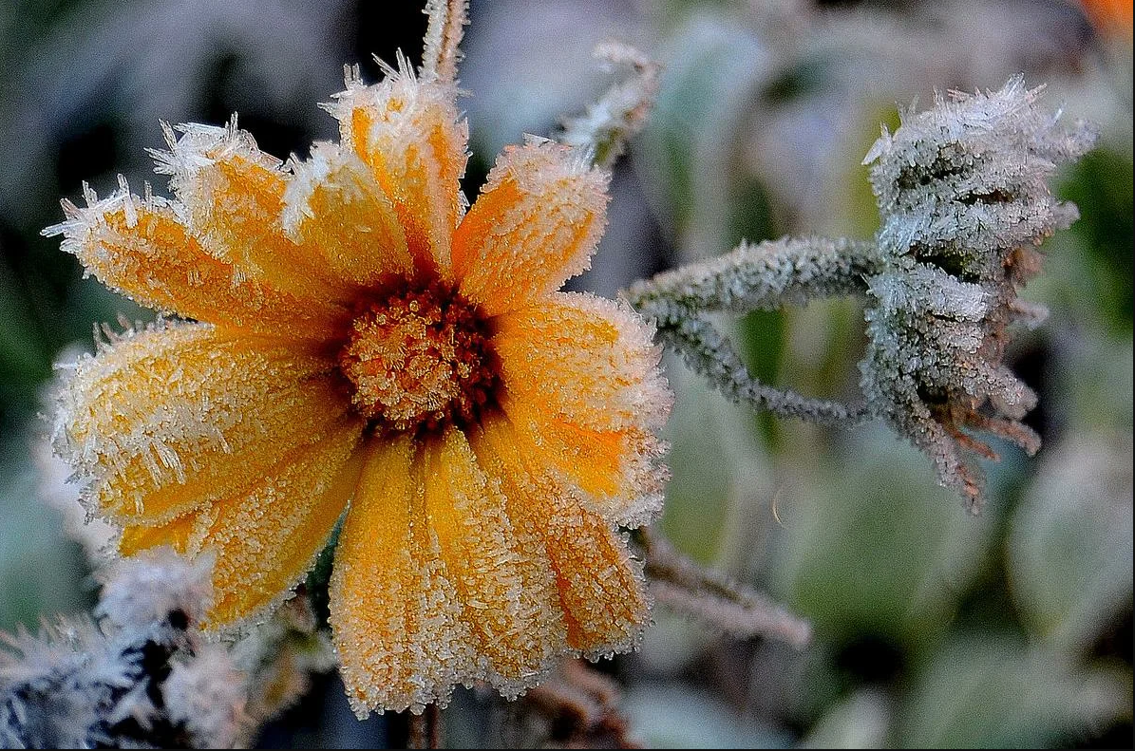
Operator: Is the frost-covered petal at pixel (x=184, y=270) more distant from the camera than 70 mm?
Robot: yes
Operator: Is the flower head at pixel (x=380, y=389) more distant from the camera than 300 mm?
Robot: no
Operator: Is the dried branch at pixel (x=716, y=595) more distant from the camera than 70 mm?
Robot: yes
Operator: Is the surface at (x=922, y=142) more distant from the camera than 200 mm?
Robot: no
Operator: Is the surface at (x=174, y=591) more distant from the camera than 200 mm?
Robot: no
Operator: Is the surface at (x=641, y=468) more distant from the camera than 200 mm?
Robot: no
